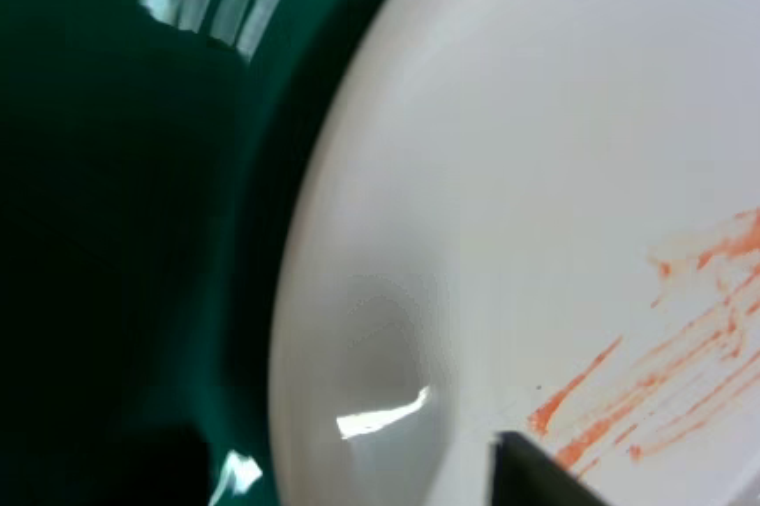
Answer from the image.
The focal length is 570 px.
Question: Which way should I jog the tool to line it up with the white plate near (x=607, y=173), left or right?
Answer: right

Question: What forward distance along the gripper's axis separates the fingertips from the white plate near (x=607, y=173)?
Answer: 0.03 m

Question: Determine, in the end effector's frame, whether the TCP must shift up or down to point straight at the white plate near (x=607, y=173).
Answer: up

